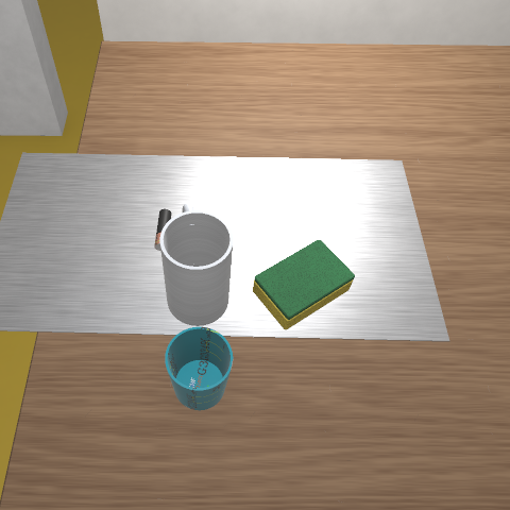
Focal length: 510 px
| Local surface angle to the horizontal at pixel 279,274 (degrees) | 0 |
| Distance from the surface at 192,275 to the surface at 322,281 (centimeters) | 15.0 |
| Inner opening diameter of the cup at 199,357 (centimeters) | 5.4 |
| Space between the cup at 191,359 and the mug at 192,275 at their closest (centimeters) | 3.3 |
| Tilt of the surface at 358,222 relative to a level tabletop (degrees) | 0 |
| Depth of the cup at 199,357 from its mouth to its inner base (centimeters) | 5.9 |
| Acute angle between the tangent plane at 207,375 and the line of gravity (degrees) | 90 |
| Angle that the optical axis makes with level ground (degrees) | 55 |
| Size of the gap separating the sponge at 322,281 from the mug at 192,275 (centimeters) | 2.6 |
